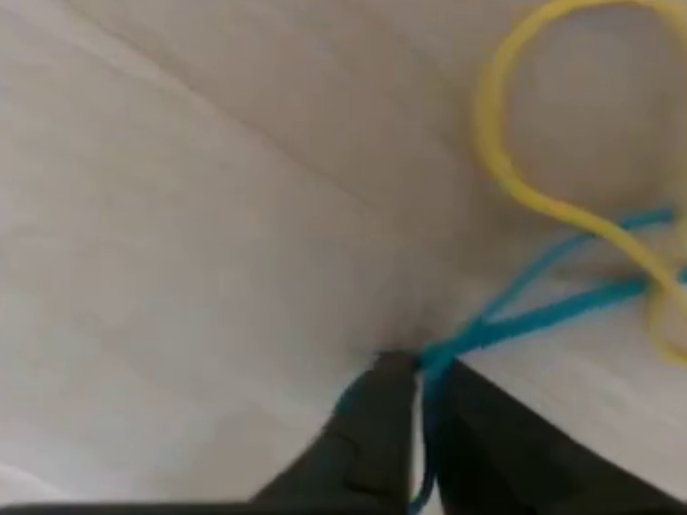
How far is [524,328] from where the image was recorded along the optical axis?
10.4cm

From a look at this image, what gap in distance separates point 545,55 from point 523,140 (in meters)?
0.012

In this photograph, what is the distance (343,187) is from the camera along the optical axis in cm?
9.4

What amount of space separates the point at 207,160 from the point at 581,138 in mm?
57

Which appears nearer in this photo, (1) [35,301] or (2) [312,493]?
(2) [312,493]

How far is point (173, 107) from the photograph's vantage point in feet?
0.295

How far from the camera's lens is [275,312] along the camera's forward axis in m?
0.105

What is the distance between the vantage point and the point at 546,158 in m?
0.091

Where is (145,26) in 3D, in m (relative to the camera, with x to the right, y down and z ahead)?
(-0.028, -0.032, 0.085)

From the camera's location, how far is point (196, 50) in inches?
3.39

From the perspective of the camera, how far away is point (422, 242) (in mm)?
98

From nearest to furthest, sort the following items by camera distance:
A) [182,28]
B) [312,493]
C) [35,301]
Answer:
1. [312,493]
2. [182,28]
3. [35,301]

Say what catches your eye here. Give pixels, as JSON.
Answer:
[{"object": "blue rubber band", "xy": [599, 299]}, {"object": "yellow rubber band", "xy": [603, 112]}]

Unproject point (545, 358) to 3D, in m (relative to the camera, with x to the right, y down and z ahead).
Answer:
(0.037, 0.019, 0.107)

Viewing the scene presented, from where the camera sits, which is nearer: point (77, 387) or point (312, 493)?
point (312, 493)

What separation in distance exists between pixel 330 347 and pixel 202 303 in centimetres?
2.4

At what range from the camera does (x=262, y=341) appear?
108 millimetres
